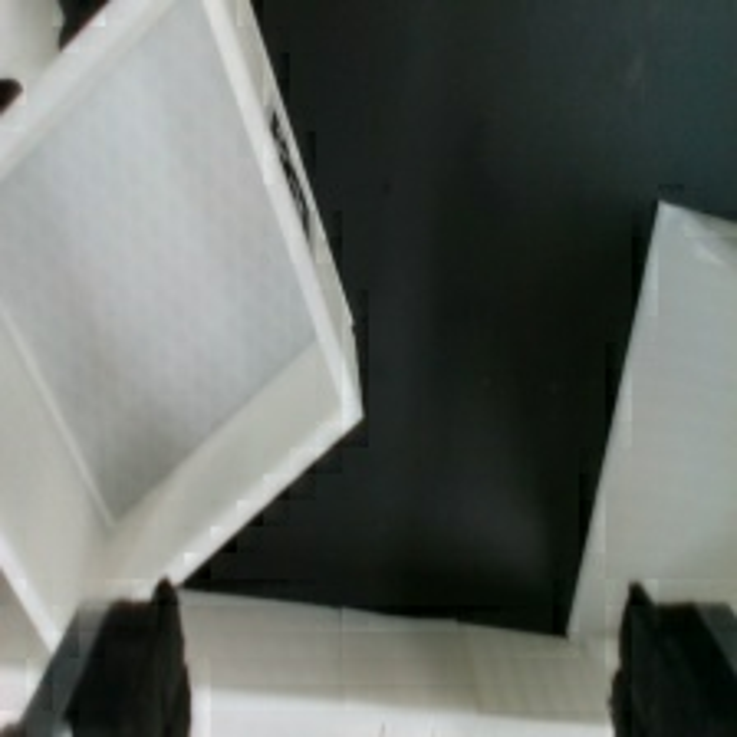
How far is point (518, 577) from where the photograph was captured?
0.732ft

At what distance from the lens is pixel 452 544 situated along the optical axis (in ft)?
0.710

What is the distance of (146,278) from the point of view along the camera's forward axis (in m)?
0.174

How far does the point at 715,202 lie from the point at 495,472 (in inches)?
3.89

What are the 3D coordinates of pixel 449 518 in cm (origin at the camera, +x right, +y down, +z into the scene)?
(3.1, 3.6, 21.3)

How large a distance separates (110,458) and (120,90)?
0.073 m

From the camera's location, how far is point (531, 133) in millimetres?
182

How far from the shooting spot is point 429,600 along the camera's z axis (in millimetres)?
221

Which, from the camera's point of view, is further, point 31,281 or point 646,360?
point 646,360

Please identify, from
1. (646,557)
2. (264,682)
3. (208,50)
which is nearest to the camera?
(208,50)

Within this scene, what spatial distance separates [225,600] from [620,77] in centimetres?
18.4

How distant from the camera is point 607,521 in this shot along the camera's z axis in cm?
22.1

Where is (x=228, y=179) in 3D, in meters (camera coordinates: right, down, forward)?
(-0.047, -0.034, 0.170)

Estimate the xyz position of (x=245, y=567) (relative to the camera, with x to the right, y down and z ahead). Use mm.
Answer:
(-52, 46, 209)

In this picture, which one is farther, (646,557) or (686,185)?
(646,557)

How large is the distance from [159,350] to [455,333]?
4.17 inches

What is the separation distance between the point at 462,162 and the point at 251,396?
0.088 m

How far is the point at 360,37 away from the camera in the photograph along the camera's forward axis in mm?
169

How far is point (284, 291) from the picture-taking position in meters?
0.180

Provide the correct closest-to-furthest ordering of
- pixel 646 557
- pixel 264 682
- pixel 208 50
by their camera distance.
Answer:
pixel 208 50
pixel 264 682
pixel 646 557

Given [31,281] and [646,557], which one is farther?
[646,557]

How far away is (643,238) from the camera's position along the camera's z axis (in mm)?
195

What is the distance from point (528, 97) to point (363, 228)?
0.062 metres
